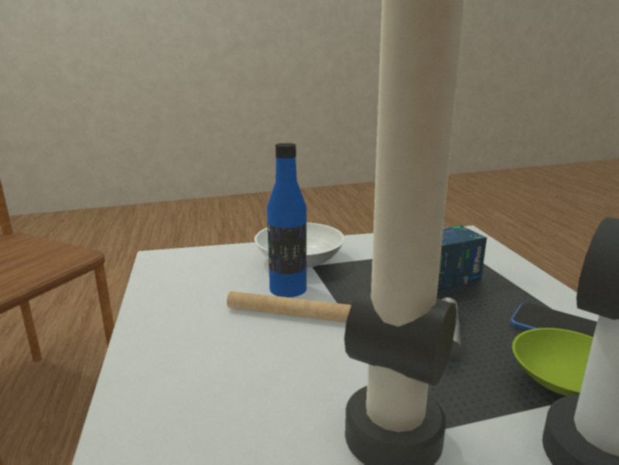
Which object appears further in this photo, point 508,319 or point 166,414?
point 508,319

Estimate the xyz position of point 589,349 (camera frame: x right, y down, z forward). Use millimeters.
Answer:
(341, 143, 591)

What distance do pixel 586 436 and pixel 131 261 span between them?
90.37 inches

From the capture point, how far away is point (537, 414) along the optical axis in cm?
51.1

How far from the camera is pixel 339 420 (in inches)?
19.78

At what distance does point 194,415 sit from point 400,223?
309 millimetres

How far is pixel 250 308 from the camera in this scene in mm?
700

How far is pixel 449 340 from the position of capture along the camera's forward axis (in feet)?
1.423

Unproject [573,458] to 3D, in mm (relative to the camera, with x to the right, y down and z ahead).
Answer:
(228, 195, 419)

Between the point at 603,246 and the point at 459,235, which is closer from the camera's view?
the point at 603,246

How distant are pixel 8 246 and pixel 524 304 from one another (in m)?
1.371

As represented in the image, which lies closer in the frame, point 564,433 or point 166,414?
point 564,433

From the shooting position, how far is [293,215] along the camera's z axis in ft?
2.314

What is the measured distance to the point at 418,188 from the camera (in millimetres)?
356

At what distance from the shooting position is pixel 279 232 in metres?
0.714

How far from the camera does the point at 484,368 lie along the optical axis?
0.584 m

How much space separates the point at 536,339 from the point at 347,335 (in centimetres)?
31.6
